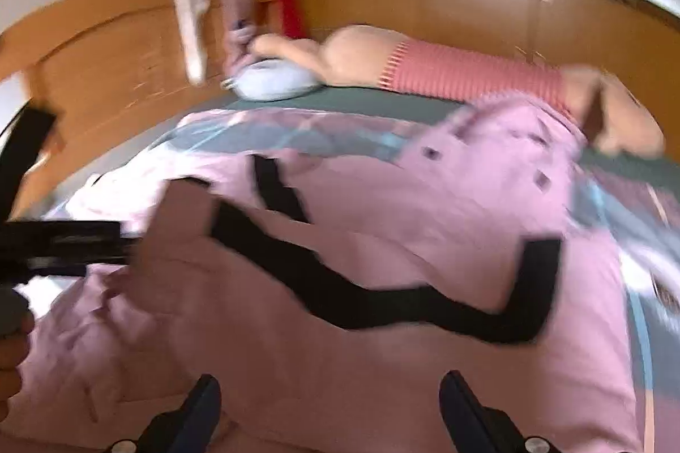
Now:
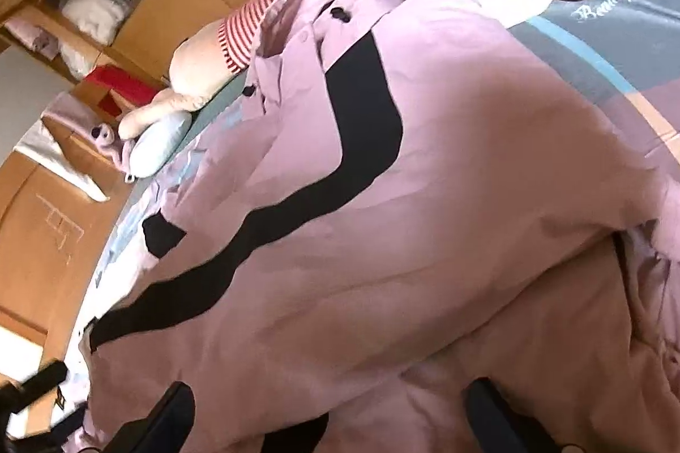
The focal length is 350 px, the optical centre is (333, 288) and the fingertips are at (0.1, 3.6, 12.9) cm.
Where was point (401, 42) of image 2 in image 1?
[581, 272]
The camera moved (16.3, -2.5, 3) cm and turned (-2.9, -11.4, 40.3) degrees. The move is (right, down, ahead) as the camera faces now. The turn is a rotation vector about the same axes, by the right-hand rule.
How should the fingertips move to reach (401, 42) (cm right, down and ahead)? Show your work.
Match in image 1: (581, 272)
Lens distortion: too large to triangulate
Depth by eye: about 19.9 cm
Right of the camera: about 4.8 cm
Down from the camera: about -17.4 cm
From the fingertips = (right, down, depth) - fingertips = (4.8, -17.4, 19.9) - (0.1, 3.6, 12.9) = (4.7, -21.0, 7.0) cm
Would the fingertips close on that exact spot? no
